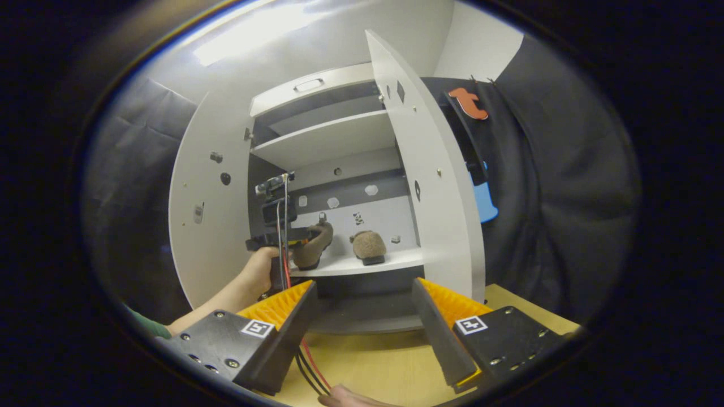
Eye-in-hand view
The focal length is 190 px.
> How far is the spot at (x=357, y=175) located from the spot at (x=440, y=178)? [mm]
567 mm
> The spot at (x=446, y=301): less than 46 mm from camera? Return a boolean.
false
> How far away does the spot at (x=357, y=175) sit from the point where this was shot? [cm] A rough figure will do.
72 cm
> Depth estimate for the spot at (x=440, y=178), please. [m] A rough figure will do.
0.17 m
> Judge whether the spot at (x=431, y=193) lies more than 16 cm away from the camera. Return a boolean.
true
